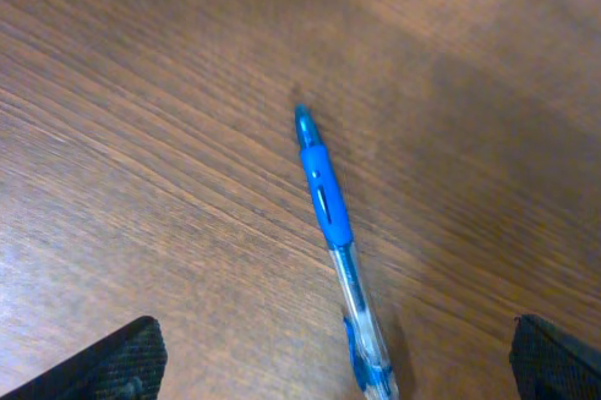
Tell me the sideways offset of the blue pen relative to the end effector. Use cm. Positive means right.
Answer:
1.3
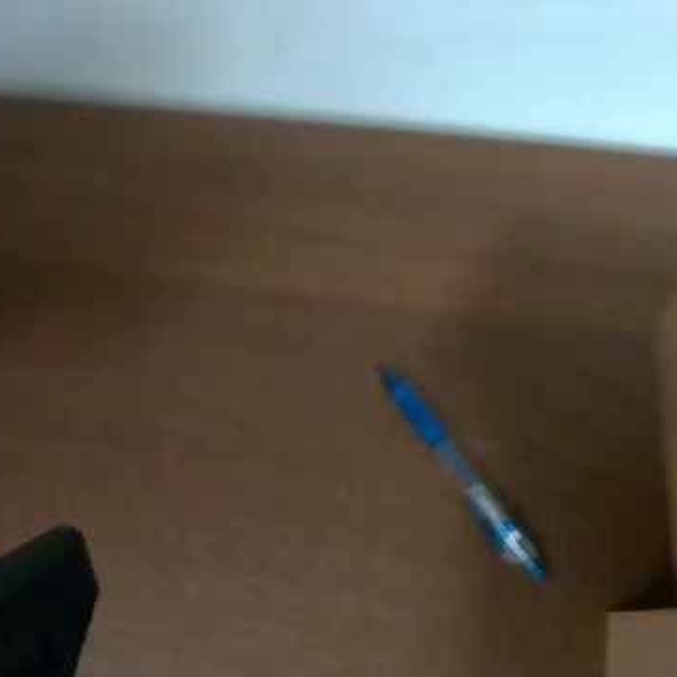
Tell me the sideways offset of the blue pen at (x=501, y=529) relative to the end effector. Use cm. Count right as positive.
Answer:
5.6
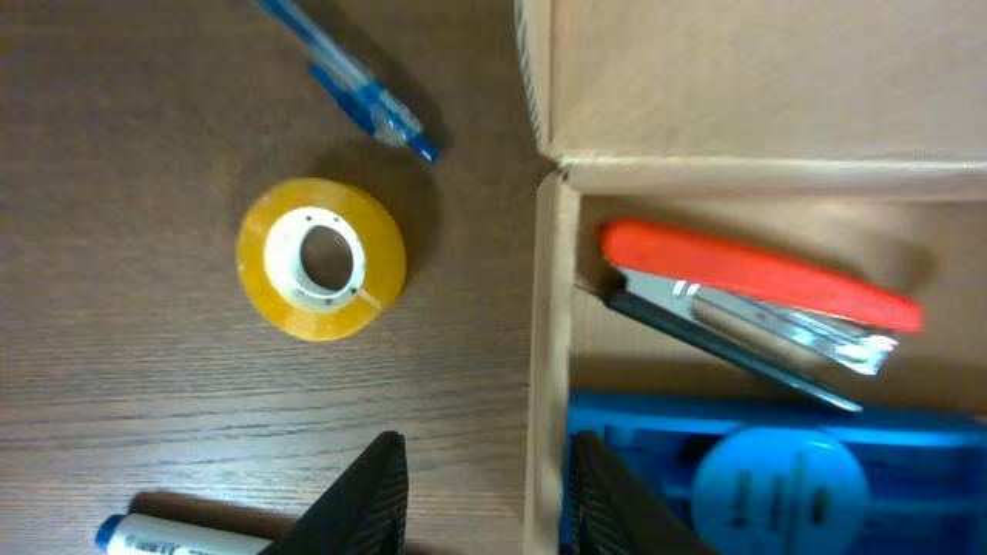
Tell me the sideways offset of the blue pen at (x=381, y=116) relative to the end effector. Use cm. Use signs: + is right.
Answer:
-3.8
